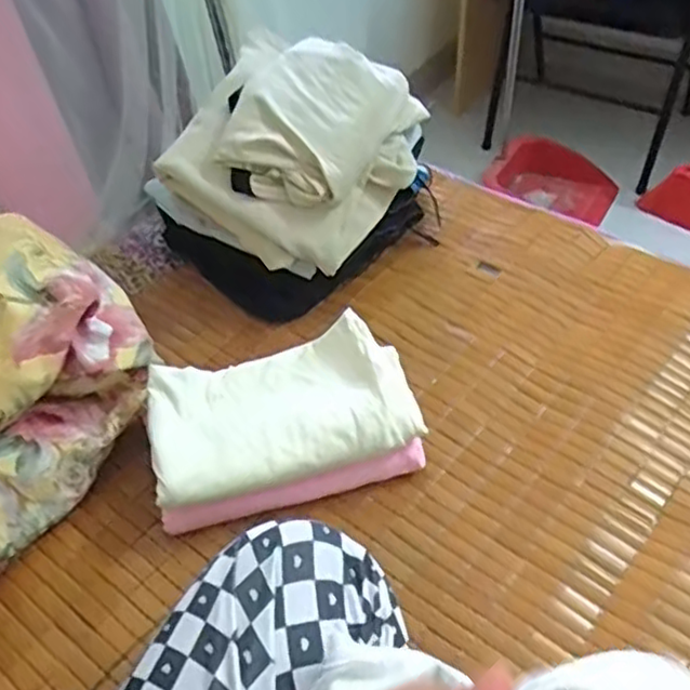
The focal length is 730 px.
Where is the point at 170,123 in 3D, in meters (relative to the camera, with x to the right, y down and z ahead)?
(-0.250, -0.317, 1.044)

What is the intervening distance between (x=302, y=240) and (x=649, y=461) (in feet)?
1.30

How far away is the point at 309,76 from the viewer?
2.519 feet

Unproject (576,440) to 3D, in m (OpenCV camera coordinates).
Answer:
(0.220, 0.091, 0.692)

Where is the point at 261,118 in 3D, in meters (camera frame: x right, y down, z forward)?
(-0.086, -0.233, 0.750)

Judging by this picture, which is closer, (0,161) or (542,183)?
(0,161)

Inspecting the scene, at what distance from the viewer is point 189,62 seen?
1094 millimetres

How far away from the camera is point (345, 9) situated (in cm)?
176.2

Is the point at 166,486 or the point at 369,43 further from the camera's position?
the point at 369,43

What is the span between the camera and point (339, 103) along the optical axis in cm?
78.4

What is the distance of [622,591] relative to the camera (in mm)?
602

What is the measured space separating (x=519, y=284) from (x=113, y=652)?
1.852 feet

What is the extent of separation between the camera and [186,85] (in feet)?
3.60

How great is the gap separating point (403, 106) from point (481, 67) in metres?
1.43

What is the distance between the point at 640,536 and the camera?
2.058 ft

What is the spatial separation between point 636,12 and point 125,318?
1506 mm

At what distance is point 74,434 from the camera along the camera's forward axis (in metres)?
0.64

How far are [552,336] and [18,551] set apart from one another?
556mm

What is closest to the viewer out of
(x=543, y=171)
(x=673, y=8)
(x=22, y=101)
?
(x=22, y=101)

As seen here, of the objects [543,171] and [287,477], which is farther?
[543,171]

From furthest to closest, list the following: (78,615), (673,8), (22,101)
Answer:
1. (673,8)
2. (22,101)
3. (78,615)

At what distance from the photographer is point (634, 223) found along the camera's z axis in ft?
6.16

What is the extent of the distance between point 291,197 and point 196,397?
8.89 inches
